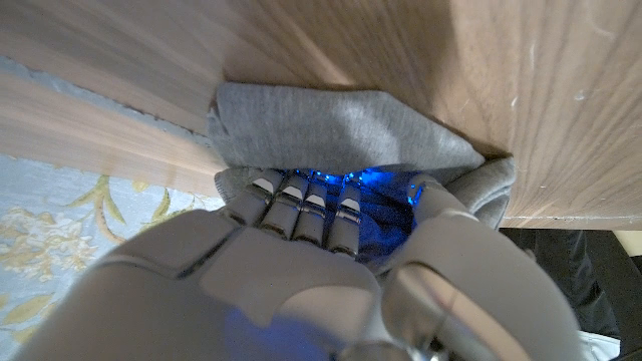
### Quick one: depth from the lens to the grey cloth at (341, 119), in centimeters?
10.4

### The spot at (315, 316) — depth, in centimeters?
5.6

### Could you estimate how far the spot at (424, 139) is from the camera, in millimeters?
119

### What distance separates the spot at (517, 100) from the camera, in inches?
4.6

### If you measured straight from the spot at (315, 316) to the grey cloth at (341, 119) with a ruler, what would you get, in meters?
0.077

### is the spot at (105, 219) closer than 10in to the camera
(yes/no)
No

